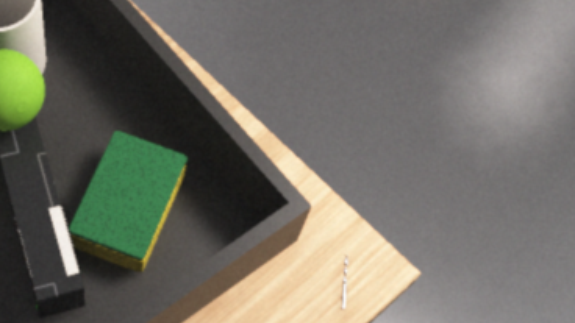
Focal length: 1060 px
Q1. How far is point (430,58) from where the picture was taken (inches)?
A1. 79.0 in

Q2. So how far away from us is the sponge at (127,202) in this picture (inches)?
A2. 35.9 in

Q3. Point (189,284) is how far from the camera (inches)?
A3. 33.3 in

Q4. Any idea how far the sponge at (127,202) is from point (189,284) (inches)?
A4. 4.3 in

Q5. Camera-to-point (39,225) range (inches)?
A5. 34.5 in

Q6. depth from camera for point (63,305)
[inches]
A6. 34.5 in

